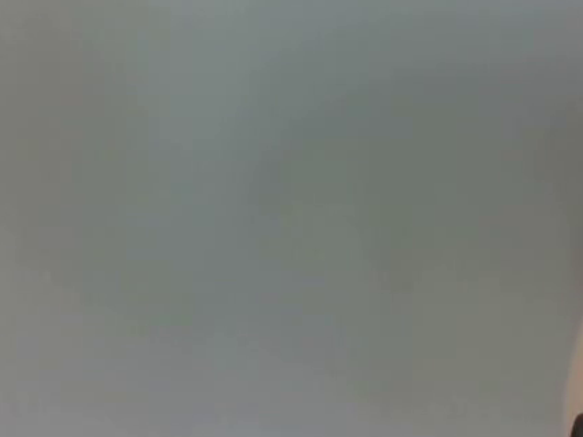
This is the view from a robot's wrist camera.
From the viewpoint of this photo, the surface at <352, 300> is 24.5cm away.
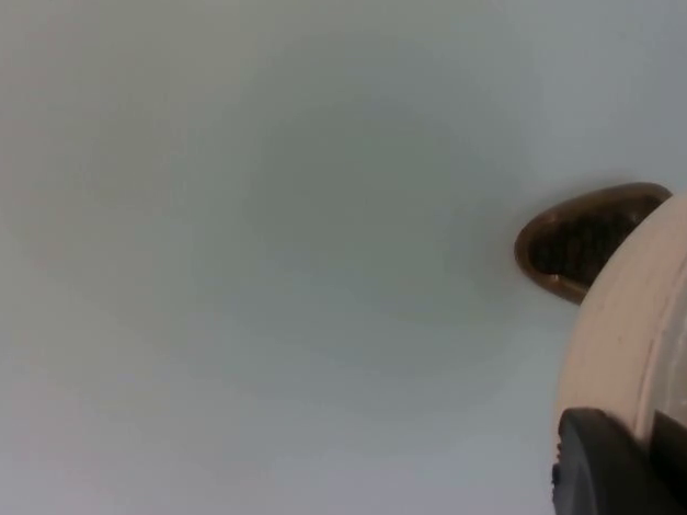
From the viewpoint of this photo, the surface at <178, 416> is 33.2cm away.
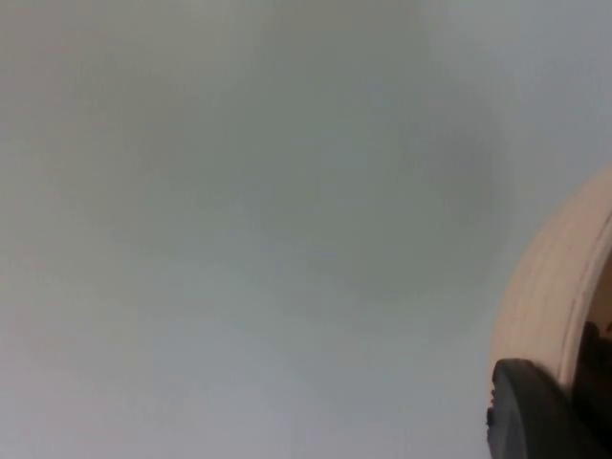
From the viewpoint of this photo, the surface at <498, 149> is 31.6cm away.
